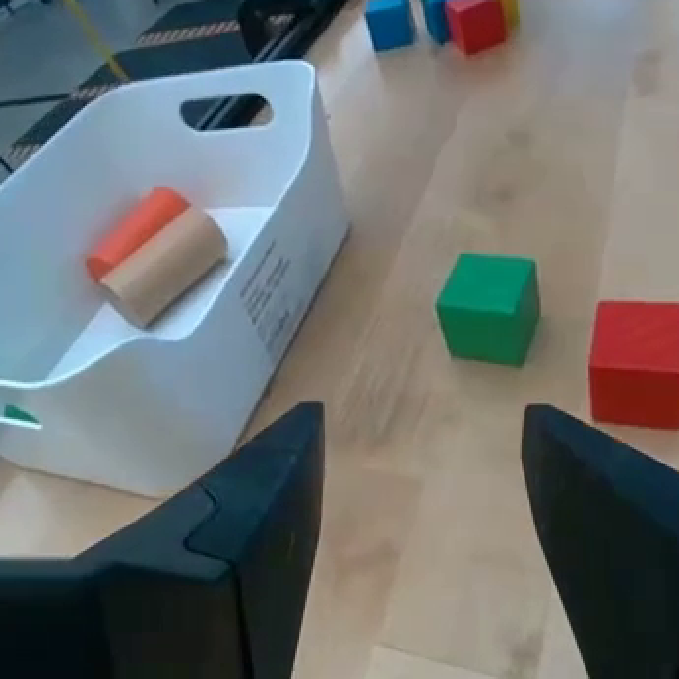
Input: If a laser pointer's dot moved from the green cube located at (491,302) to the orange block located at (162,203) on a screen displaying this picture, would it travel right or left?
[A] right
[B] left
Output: B
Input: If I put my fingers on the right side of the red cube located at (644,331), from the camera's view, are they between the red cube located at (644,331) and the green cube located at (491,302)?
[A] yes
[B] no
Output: B
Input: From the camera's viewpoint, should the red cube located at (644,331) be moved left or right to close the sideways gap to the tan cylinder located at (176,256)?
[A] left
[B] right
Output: A
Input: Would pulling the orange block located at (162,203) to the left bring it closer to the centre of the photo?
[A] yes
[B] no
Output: B
